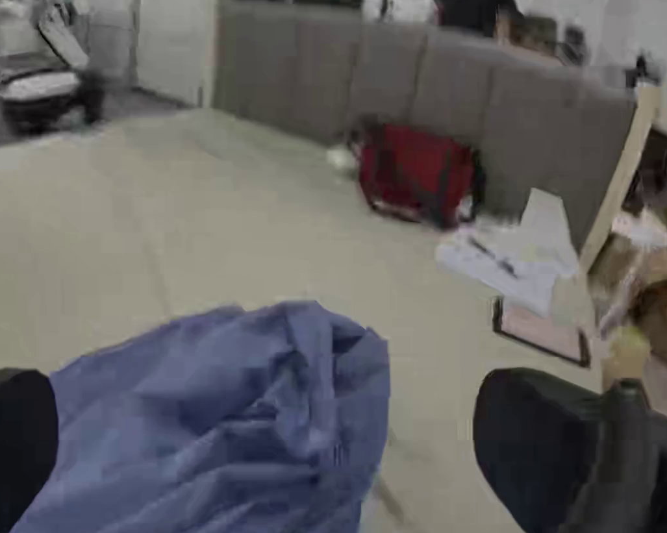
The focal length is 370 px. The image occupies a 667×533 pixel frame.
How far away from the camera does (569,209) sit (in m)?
0.70

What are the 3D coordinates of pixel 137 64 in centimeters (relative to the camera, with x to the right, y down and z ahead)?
(-166.4, -170.7, 251.3)

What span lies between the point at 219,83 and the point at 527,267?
3.172 ft

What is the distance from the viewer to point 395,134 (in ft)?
2.41

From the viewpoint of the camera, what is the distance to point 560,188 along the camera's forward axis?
2.253 feet

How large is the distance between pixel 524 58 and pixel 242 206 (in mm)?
631

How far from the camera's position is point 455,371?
0.41 meters

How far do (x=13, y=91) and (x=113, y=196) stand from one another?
185.5cm

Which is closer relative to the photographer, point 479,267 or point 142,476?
point 142,476

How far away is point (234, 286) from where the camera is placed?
43.4cm

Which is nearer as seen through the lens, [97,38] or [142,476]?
[142,476]

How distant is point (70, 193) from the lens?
0.49 metres

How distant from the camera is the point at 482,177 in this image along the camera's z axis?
0.73 m

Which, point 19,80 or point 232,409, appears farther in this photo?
point 19,80

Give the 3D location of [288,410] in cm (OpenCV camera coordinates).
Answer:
(-2.6, 9.6, 23.4)

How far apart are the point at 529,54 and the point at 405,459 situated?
2.463ft

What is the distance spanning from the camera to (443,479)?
298 millimetres

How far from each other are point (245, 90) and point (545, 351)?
3.150 feet

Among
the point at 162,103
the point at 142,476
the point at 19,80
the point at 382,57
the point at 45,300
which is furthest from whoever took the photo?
the point at 162,103

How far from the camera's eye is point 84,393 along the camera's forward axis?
0.791ft

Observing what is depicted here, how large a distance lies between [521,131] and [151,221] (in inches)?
28.14

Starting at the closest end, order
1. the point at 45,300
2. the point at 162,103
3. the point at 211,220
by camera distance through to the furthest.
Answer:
the point at 45,300
the point at 211,220
the point at 162,103

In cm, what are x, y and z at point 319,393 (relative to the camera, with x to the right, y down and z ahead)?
(-0.7, 8.3, 23.6)
